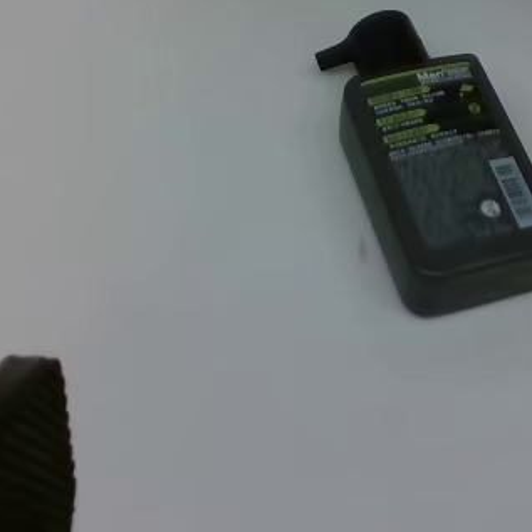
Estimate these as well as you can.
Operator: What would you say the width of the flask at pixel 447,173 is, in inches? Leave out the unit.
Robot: 2.7
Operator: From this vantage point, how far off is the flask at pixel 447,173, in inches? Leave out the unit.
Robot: 15.6
